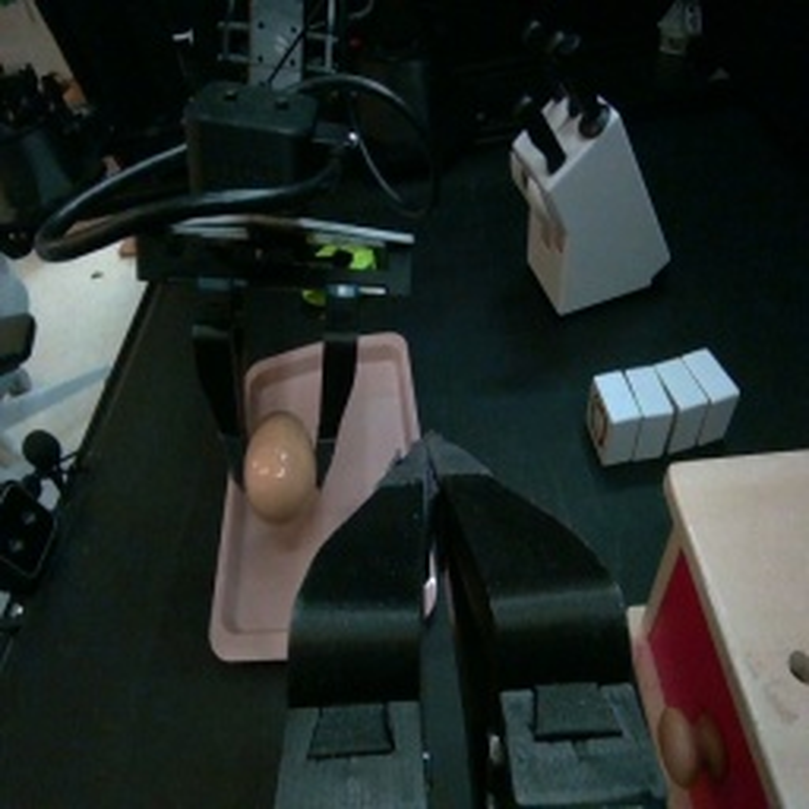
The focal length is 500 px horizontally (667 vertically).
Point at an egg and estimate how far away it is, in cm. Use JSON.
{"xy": [279, 462], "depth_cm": 31.2}
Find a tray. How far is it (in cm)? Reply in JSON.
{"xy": [263, 570], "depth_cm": 33.7}
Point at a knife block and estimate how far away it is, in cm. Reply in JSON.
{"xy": [595, 232], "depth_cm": 40.1}
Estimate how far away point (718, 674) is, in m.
0.20
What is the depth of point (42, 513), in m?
0.36
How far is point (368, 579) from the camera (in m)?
0.08
